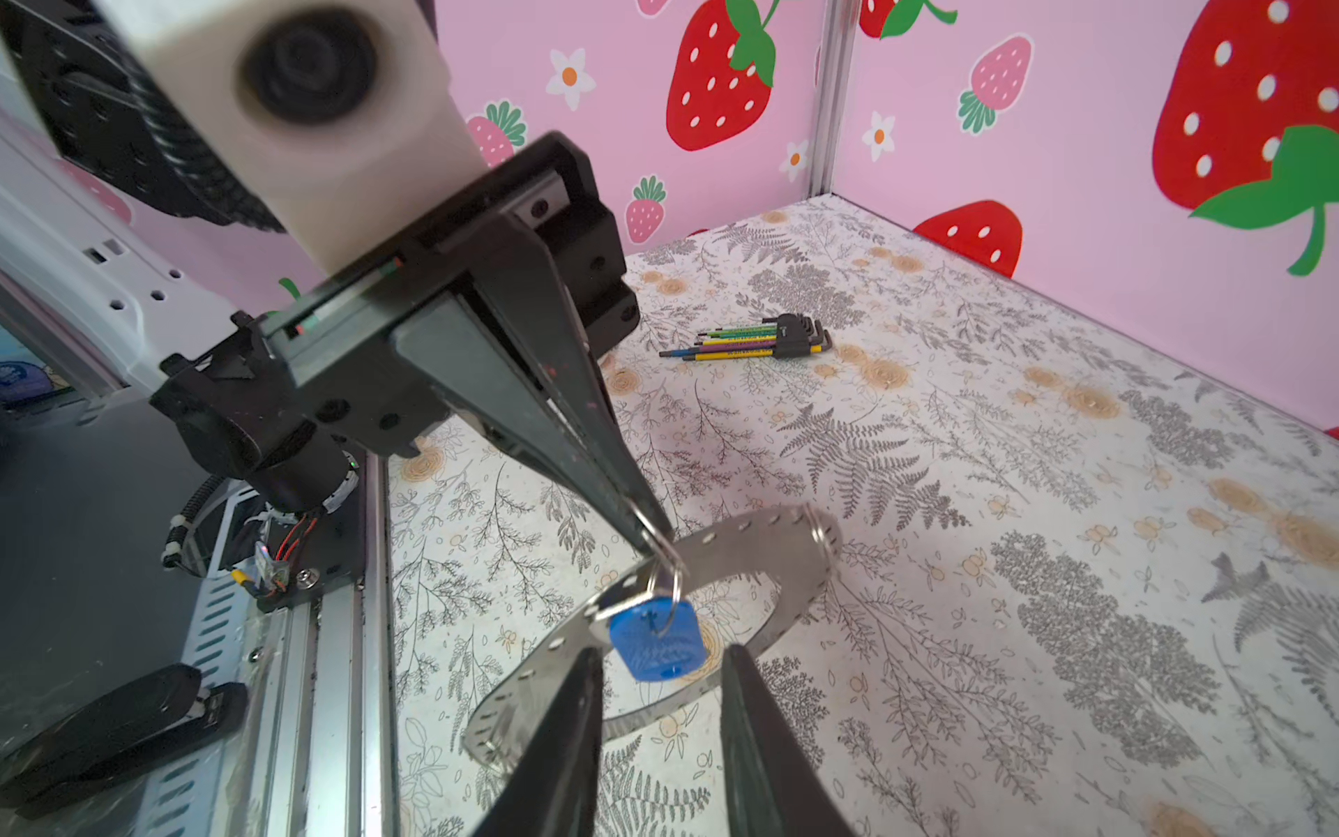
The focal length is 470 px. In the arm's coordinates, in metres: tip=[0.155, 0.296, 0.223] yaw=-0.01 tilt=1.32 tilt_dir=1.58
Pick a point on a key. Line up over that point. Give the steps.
Key: pixel (656, 642)
Going straight down, the gripper lands: below the picture
Gap right in the picture ~ -0.001 m
Gap up in the picture ~ 0.012 m
Picture right, in the arm's axes = (cos(yaw), sin(yaw)) = (cos(-0.01), sin(-0.01)) = (1.000, -0.010)
Picture up, in the arm's axes = (-sin(yaw), cos(yaw)) = (0.010, 1.000)
Move = gap right * picture right + gap up * picture up = -0.001 * (1.000, -0.010) + 0.012 * (0.010, 1.000) = (-0.001, 0.012) m
Goal = tip + move = (0.155, 0.296) + (-0.001, 0.012) = (0.154, 0.308) m
Length of the move = sqrt((-0.001)**2 + 0.012**2) = 0.012 m
Lined up to begin with (within 0.02 m)? 0.012 < 0.02, so yes
